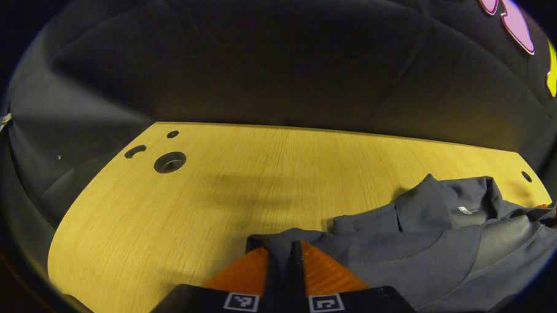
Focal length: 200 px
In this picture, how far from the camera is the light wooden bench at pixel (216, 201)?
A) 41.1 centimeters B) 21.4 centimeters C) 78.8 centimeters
B
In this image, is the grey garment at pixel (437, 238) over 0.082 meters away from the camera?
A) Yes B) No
A
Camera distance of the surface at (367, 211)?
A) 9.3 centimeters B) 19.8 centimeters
B
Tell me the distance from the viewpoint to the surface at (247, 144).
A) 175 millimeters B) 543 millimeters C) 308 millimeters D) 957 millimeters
C
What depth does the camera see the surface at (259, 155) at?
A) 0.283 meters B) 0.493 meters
A
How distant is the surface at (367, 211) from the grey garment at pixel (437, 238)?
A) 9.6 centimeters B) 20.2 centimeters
A
